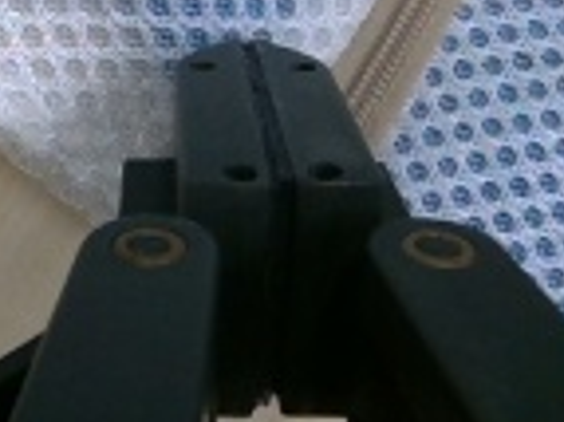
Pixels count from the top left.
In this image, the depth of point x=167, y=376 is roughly 2.2 inches.
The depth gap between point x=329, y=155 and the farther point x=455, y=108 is 1.6 inches.
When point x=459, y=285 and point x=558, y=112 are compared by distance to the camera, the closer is point x=459, y=285.
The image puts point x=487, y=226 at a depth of 4.5 inches.
